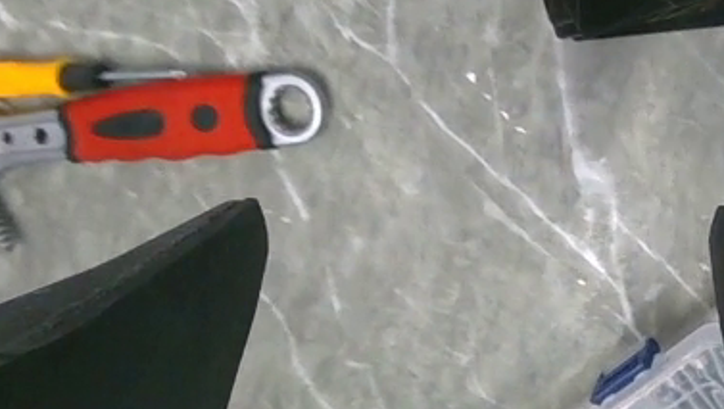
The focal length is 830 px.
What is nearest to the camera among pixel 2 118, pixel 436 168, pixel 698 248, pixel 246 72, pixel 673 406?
pixel 673 406

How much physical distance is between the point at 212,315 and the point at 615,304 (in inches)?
9.28

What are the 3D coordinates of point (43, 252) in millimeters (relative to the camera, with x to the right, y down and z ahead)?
(-158, 23, 460)

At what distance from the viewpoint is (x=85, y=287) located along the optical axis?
0.111m

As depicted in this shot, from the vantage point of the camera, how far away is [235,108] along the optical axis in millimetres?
373

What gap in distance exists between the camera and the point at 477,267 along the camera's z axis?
35.5 centimetres

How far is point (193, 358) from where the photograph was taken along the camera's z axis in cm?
12.8

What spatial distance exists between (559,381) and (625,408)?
2.35 inches

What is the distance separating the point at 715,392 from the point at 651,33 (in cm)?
13.4

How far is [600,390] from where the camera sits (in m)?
0.299

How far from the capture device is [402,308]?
0.376m

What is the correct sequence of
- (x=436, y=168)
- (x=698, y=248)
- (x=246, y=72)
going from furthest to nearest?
(x=246, y=72) > (x=436, y=168) > (x=698, y=248)

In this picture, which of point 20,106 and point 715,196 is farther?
point 20,106

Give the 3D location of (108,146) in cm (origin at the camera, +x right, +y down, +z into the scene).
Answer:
(-11.3, -2.7, 40.5)

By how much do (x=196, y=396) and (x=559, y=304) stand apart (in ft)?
0.780

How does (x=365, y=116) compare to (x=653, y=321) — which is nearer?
(x=653, y=321)

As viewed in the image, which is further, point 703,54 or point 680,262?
point 680,262

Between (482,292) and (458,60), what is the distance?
0.100 metres

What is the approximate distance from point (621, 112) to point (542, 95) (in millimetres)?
32

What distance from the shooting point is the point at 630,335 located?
332mm

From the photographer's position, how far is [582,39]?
310mm

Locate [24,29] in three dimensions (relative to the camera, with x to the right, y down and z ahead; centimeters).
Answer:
(-16.1, -8.6, 43.2)

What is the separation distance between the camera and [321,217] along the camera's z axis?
383mm
